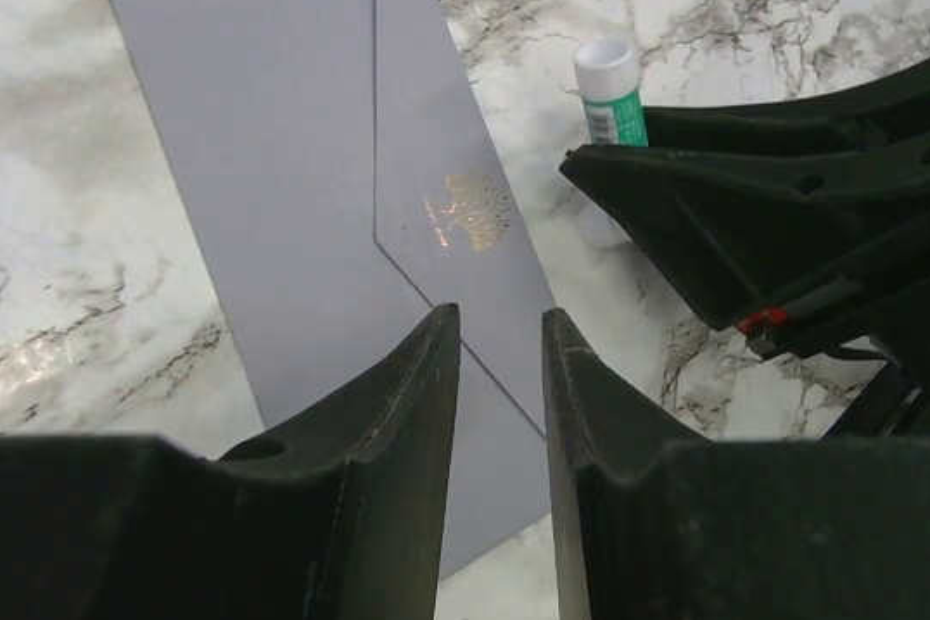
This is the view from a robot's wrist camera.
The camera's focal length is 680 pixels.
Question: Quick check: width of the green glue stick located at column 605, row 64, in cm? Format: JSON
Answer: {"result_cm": 1.9}

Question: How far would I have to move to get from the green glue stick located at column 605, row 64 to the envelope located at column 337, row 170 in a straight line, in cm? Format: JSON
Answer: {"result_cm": 9.5}

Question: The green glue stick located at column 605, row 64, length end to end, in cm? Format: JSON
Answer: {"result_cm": 3.4}

